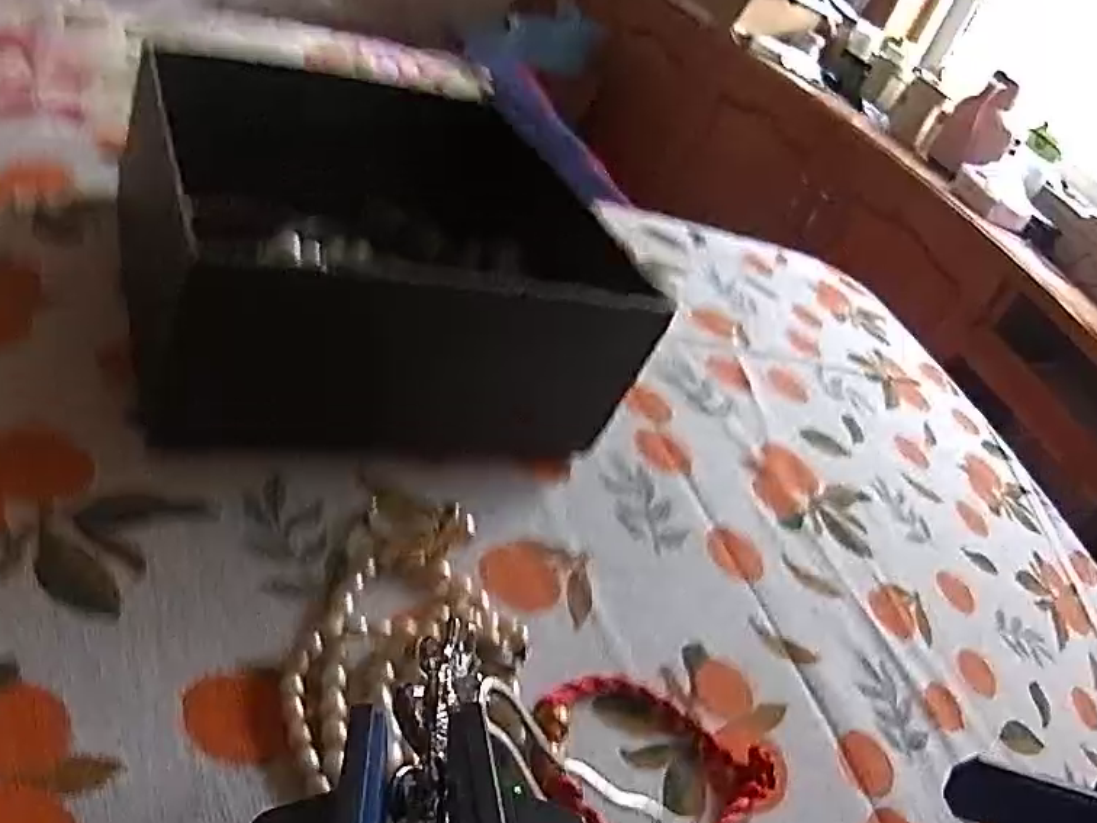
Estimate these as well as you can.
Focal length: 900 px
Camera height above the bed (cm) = 15
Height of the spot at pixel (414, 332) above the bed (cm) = 4
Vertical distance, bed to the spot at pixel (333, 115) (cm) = 4
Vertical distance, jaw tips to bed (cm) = 4
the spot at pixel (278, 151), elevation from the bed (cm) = 3
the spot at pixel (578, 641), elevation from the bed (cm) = 0
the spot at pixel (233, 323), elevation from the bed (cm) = 4
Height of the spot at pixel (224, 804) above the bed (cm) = 0
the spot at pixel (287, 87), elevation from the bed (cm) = 5
